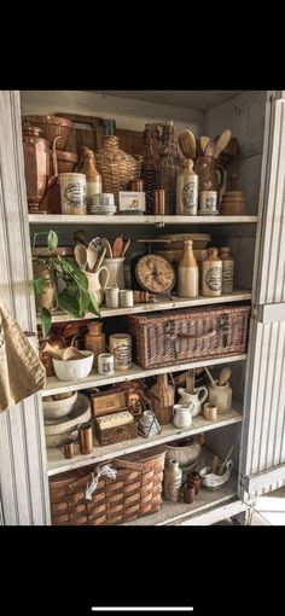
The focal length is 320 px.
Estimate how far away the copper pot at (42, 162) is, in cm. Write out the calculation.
Opposite edges: (36, 126), (36, 212)
Actual span ≈ 24.5 cm
Span in the image = 212 − 126 = 86 px
Distance = focal length × actual span / span in the image = 320 × 24.5 / 86 = 91.2 cm
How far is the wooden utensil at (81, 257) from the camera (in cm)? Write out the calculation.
Opposite edges: (80, 243), (80, 268)
Actual span ≈ 8.2 cm
Span in the image = 268 − 243 = 25 px
Distance = focal length × actual span / span in the image = 320 × 8.2 / 25 = 105.0 cm
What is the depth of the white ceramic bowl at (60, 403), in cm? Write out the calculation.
Opposite edges: (42, 405), (77, 398)
Actual span ≈ 12.5 cm
Span in the image = √((77 − 42)² + (405 − 398)²) = 36 px
Distance = focal length × actual span / span in the image = 320 × 12.5 / 36 = 111.1 cm
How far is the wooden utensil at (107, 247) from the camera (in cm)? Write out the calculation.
Opposite edges: (103, 238), (111, 258)
Actual span ≈ 7.4 cm
Span in the image = √((111 − 103)² + (258 − 238)²) = 22 px
Distance = focal length × actual span / span in the image = 320 × 7.4 / 22 = 107.6 cm
